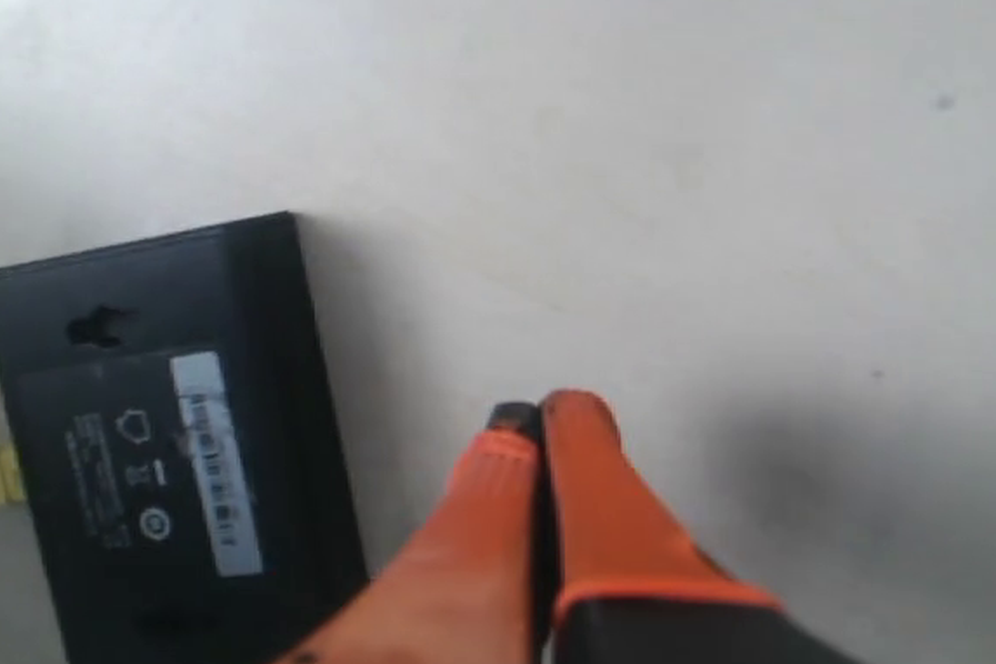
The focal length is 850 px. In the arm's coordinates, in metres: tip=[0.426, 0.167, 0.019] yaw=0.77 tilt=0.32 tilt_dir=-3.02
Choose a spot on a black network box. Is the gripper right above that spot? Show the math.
Black network box: at (164, 385)
Where the gripper would land: (598, 382)
Gap right in the image ~ -0.074 m
Gap up in the image ~ 0.000 m
Image right, in the arm's axes = (cos(yaw), sin(yaw)) = (cos(0.77), sin(0.77)) = (0.718, 0.696)
Image up, in the arm's axes = (-sin(yaw), cos(yaw)) = (-0.696, 0.718)
Move = gap right * image right + gap up * image up = -0.074 * (0.718, 0.696) + 0.000 * (-0.696, 0.718) = (-0.053, -0.052) m
New position = tip + move = (0.426, 0.167) + (-0.053, -0.052) = (0.373, 0.115) m
Distance to move = sqrt((-0.053)**2 + (-0.052)**2) = 0.074 m
Lined up (within 0.02 m)? 0.074 >= 0.02, so no
